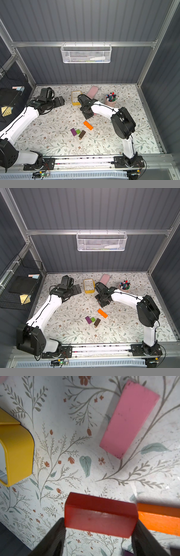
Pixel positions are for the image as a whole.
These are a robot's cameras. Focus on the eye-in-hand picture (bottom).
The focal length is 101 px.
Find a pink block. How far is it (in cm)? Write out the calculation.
Position in the image: (129, 418)
Edges: (113, 411), (141, 428)
Size in pixels = √((141 − 113)² + (428 − 411)²) = 33 px
True size ≈ 2.8 cm
Depth = focal length × true size / size in pixels = 101 × 2.8 / 33 = 8.6 cm
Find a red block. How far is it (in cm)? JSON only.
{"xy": [101, 511], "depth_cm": 8.1}
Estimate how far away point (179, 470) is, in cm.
10.5
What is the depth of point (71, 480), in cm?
17.1
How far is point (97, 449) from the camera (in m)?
0.130
